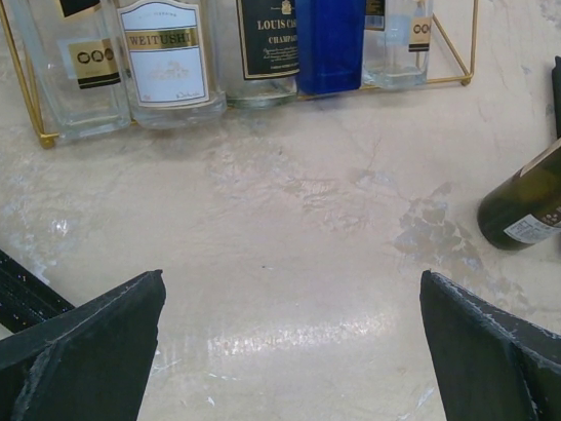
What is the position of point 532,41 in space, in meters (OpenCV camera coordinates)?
(0.394, -0.264, 0.651)

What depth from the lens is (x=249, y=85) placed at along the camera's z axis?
42.2cm

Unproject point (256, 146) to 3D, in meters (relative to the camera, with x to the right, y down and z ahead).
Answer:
(-0.024, -0.069, 0.474)

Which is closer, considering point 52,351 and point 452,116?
point 52,351

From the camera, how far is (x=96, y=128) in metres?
0.409

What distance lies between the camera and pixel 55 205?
0.408 m

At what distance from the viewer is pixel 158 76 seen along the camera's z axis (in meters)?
0.374

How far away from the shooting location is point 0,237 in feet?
1.275

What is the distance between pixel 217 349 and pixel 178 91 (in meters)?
0.222

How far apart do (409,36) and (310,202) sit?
21.6cm

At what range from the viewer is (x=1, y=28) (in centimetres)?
47.3

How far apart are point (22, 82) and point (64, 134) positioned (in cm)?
5.4

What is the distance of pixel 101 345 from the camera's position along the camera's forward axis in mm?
105

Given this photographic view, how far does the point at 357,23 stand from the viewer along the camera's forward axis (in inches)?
17.94

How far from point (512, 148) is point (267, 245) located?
354 millimetres

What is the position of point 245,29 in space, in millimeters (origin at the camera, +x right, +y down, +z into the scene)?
(-31, -163, 397)

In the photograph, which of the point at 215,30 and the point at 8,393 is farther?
the point at 215,30

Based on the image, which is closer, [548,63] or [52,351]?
[52,351]

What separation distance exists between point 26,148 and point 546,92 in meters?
0.657

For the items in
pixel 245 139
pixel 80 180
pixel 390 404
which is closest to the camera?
pixel 390 404

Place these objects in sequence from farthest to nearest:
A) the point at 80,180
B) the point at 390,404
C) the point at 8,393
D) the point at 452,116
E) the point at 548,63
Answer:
the point at 548,63 > the point at 452,116 > the point at 80,180 > the point at 390,404 > the point at 8,393

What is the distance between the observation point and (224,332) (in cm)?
39.0

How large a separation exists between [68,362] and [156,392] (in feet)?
0.978
